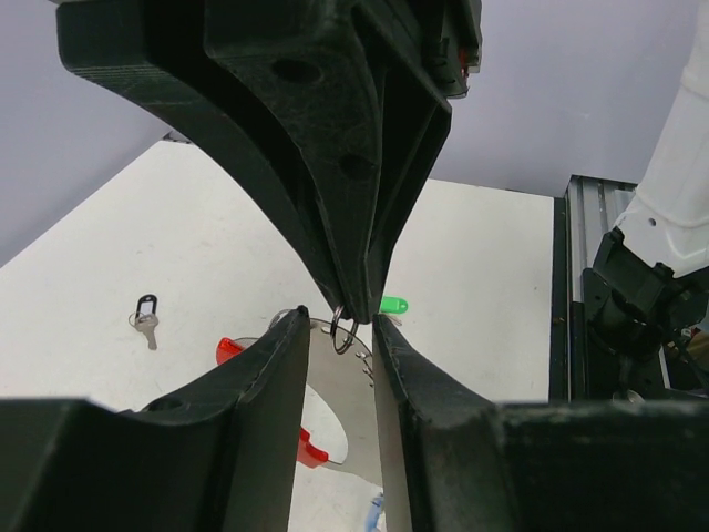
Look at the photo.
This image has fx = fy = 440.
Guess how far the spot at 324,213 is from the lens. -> It's about 116 mm away.
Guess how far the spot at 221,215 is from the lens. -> It's about 645 mm away.
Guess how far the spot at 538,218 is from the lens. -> It's about 610 mm away.
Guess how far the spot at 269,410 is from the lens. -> It's about 86 mm away.
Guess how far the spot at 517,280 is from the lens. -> It's about 530 mm away.
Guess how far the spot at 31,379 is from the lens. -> It's about 458 mm away.
